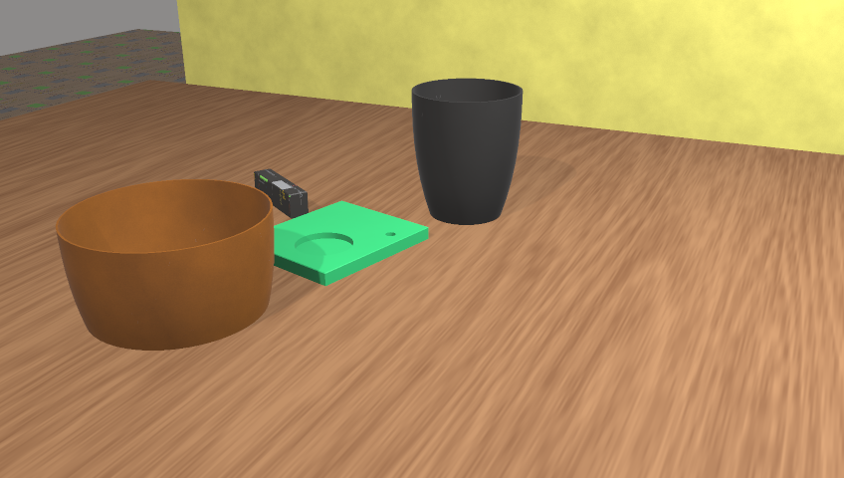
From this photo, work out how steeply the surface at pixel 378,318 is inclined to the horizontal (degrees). 0
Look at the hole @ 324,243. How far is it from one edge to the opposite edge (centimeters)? 4.4
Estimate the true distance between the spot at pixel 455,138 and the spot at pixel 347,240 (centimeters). 11.3
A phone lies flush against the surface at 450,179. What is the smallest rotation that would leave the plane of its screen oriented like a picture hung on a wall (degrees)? 10
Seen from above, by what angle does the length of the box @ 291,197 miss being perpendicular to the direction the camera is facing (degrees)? 57
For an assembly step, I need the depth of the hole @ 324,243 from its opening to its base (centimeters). 0.5
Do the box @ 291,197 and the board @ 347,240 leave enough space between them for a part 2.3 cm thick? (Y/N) N
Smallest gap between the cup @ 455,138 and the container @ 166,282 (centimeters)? 15.2
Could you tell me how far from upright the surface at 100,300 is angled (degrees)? 5
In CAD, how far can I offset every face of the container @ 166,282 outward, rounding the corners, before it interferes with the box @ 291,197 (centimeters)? 10.2
